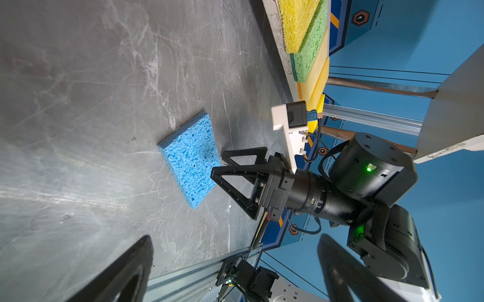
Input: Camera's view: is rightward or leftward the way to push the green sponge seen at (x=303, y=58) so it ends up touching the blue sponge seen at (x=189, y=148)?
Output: leftward
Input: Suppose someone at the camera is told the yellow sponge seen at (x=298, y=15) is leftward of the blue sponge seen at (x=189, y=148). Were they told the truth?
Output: no
